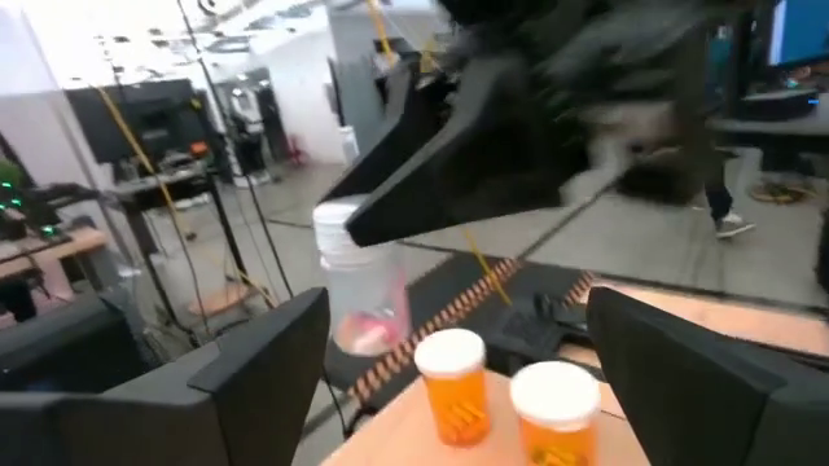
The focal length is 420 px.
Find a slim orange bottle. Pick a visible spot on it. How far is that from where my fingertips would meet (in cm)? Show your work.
Where the fingertips would meet: at (456, 310), depth: about 11.0 cm
Slim orange bottle: at (450, 354), depth: about 26.6 cm
Forward = object depth - fingertip depth = 26.6 - 11.0 = 15.6 cm
Right of the fingertips: about 1.0 cm
Down from the fingertips: about 5.5 cm
Distance = sqrt(forward^2 + right^2 + down^2) = sqrt(15.6^2 + 1.0^2 + 5.5^2) = 16.6 cm
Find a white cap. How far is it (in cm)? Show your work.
Position in the image: (553, 388)
Edges: (511, 396), (600, 396)
Size in the image = 600 - 511 = 89 px
Physical size: about 4.5 cm
Distance = focal length * physical size / size in the image = 420 * 4.5 / 89 = 21.2 cm
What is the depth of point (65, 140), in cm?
271.1
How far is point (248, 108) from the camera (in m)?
5.33
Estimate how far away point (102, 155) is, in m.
2.05
